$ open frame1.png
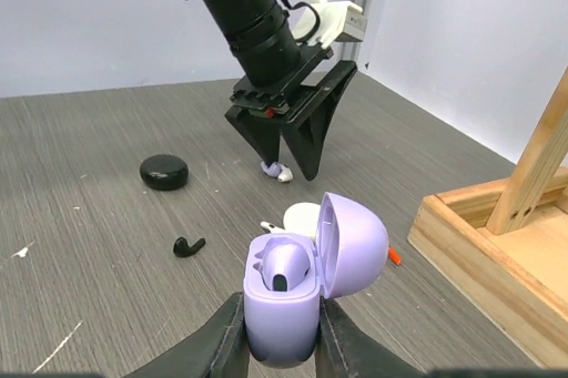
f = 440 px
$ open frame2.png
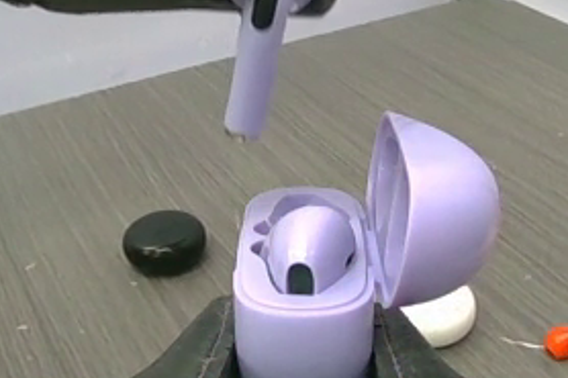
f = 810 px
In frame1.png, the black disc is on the left.
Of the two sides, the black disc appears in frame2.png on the left.
